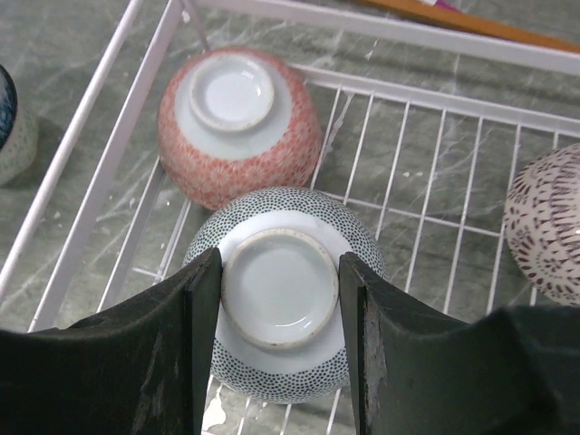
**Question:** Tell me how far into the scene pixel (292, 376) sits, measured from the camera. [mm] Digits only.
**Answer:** 149

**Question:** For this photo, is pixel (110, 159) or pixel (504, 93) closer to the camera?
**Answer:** pixel (110, 159)

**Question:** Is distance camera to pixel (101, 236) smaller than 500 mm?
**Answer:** Yes.

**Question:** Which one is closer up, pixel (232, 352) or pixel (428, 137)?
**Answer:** pixel (232, 352)

